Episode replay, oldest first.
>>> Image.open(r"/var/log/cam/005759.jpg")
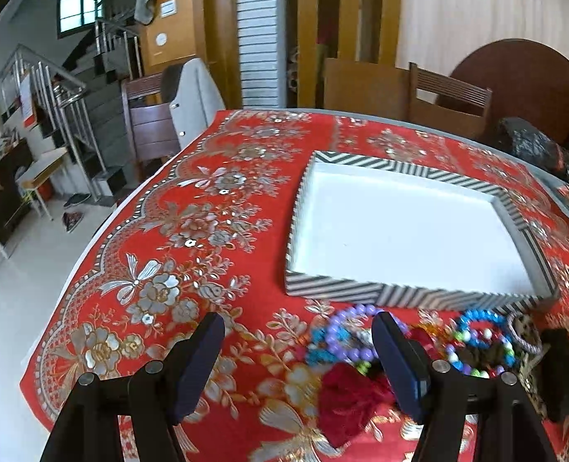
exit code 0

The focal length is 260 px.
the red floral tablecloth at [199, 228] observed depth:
30.0 centimeters
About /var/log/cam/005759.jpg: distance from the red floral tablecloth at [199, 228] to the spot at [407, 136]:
49.1 centimeters
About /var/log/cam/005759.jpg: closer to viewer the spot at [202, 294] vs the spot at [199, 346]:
The spot at [199, 346]
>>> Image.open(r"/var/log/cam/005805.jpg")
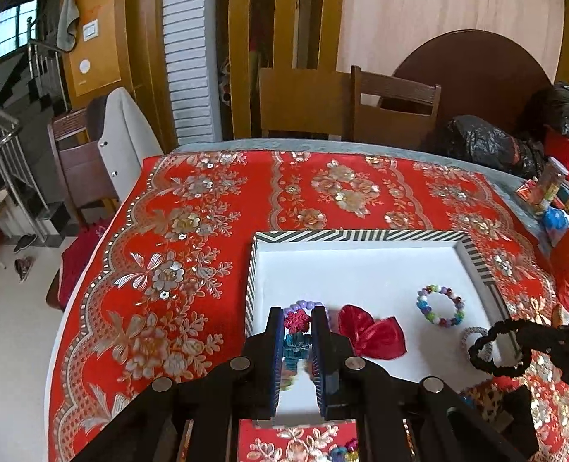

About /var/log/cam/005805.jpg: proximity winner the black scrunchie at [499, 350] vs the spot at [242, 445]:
The spot at [242, 445]
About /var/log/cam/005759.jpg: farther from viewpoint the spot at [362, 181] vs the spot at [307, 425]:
The spot at [362, 181]
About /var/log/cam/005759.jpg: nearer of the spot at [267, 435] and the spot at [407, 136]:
The spot at [267, 435]
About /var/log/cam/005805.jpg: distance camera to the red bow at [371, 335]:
23.2 centimeters
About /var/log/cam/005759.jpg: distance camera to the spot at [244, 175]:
38.8 centimeters
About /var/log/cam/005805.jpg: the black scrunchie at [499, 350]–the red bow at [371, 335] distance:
20.4 centimeters
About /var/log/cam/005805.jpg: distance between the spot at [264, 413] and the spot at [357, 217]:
37.1 centimeters
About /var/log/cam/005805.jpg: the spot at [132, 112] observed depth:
68.5 centimeters
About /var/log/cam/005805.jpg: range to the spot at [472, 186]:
50.6 centimeters
